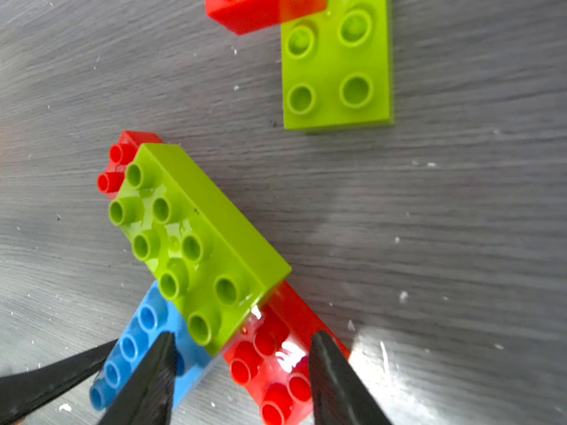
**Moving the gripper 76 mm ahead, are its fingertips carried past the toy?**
Yes.

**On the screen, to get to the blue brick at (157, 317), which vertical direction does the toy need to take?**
Down.

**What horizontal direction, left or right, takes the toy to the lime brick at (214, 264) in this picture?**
Left.

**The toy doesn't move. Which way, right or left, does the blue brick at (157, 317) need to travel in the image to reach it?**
Right.

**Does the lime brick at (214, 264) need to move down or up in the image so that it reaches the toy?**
Up.

